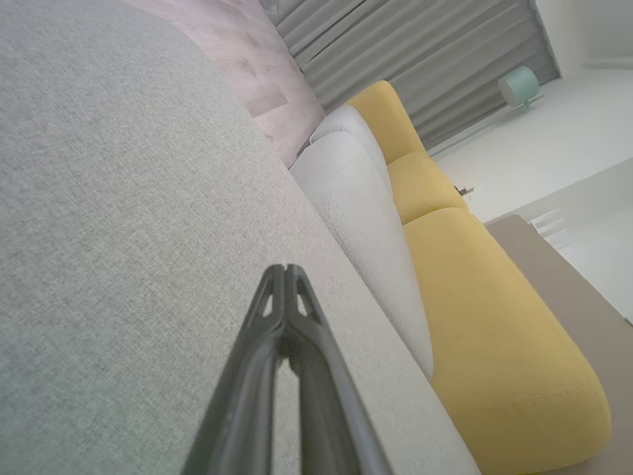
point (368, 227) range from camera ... 78.9 centimetres
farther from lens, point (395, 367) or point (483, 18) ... Point (483, 18)
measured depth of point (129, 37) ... 26.2 centimetres
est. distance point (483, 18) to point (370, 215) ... 315.4 centimetres
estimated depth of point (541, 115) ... 269.6 centimetres
